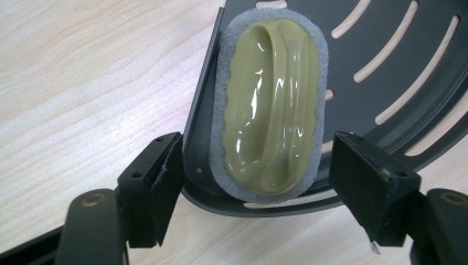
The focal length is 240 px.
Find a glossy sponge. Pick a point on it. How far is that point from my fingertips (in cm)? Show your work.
Where the fingertips would meet: pixel (254, 148), depth ≈ 11.4 cm
Glossy sponge: pixel (267, 130), depth ≈ 14.4 cm
Forward = object depth - fingertip depth = 14.4 - 11.4 = 3.0 cm
Right of the fingertips ≈ 1.1 cm
Down from the fingertips ≈ -0.9 cm
Straight-line distance = √(forward² + right² + down²) = √(3.0² + 1.1² + (-0.9)²) = 3.3 cm
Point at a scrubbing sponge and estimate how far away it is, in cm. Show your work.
Pixel: (244, 191)
Edges: (214, 101), (324, 110)
Span in the image = √((324 - 214)² + (110 - 101)²) = 110 px
Real span ≈ 7.6 cm
Depth = focal length × real span / span in the image = 240 × 7.6 / 110 = 16.6 cm
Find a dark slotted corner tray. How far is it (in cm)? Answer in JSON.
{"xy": [361, 99], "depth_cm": 19.8}
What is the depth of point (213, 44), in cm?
14.5
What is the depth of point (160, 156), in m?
0.081
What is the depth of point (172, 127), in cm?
18.2
